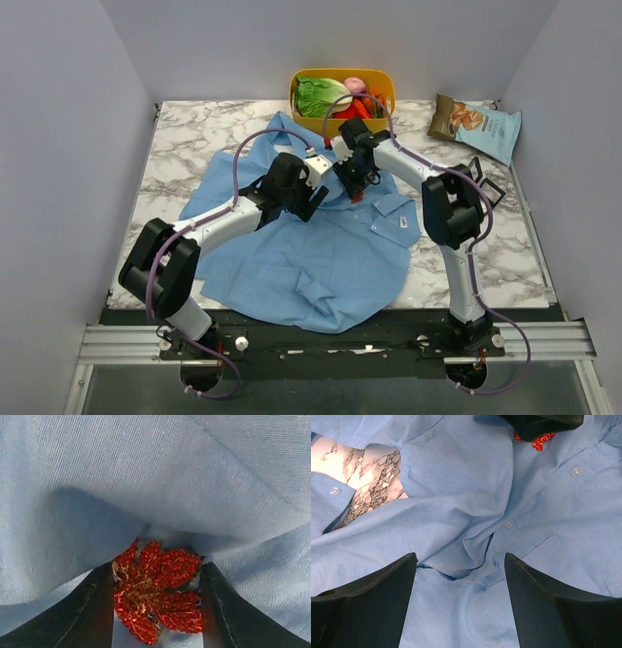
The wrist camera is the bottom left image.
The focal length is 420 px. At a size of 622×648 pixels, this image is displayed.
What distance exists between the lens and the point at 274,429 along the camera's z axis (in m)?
0.119

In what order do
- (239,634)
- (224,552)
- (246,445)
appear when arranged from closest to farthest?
(239,634)
(246,445)
(224,552)

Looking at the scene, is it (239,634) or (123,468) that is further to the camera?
(123,468)

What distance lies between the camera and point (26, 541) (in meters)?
0.140

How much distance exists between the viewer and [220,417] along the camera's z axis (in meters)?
0.117

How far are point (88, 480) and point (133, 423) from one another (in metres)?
0.024

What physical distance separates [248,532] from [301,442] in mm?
35

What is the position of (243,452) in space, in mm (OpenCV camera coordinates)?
(26, -24, 123)

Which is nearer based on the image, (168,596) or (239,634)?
(239,634)

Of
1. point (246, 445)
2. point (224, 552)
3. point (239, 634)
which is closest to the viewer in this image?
point (239, 634)

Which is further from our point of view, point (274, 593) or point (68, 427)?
point (274, 593)

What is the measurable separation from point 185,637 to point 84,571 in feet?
0.154

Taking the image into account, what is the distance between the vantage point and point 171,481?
13.0 centimetres

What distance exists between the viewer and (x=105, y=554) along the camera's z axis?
0.471 ft

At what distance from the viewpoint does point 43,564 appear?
144 millimetres

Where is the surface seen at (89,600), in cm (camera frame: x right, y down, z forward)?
(-1.7, 1.8, 10.7)

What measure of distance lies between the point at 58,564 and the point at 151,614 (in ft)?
0.121

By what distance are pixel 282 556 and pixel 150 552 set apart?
48 mm

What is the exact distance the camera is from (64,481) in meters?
0.132

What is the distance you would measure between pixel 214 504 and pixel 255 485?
1.4cm

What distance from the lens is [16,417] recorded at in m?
0.121

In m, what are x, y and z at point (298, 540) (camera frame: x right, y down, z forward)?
(0.051, 0.003, 0.144)

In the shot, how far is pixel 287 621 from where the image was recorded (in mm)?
166
